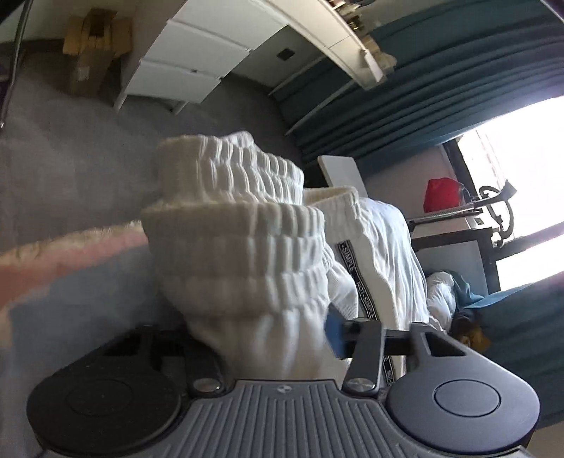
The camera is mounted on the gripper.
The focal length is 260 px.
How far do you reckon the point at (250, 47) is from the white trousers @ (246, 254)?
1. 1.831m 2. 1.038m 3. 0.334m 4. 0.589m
2
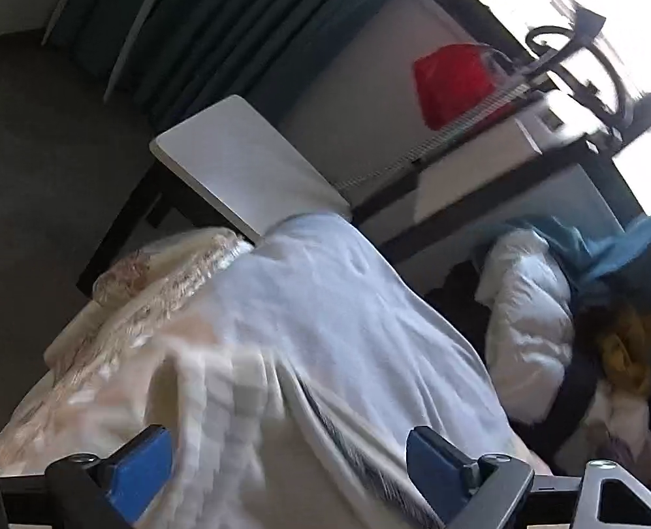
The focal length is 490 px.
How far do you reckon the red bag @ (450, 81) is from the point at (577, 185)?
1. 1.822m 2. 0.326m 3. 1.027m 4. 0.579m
4
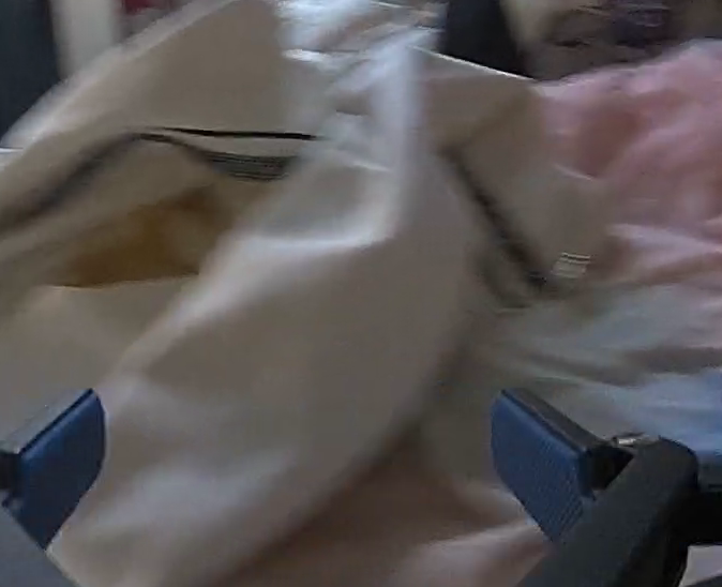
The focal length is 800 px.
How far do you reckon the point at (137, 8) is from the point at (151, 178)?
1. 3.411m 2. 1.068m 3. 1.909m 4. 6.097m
2
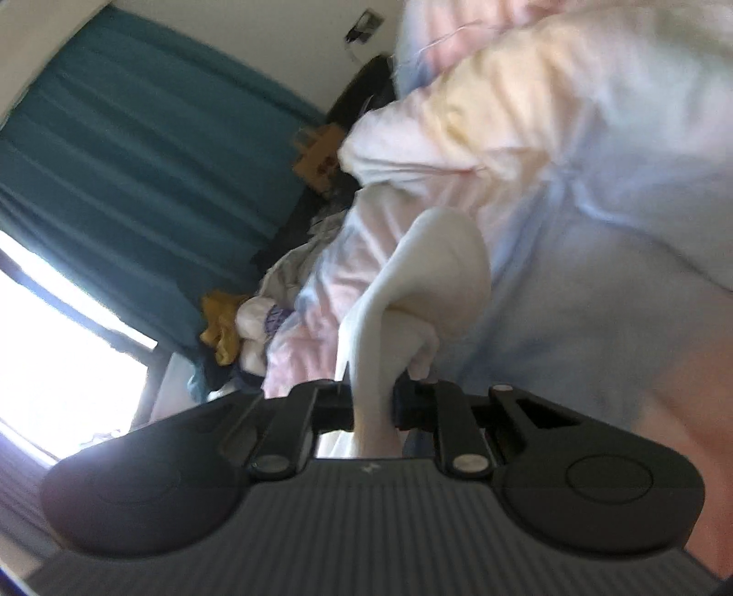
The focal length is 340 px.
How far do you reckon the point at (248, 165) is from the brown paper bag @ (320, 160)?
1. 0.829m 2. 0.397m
2
